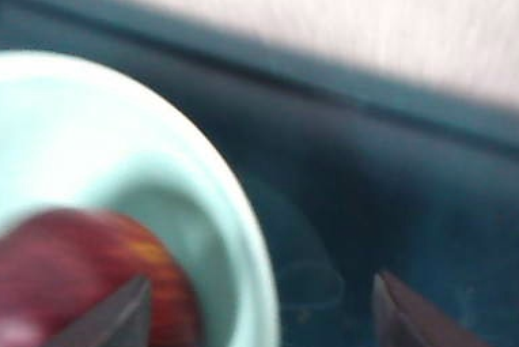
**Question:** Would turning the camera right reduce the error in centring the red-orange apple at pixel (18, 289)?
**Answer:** No.

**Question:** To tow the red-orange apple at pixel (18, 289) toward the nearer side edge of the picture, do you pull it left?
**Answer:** Yes.

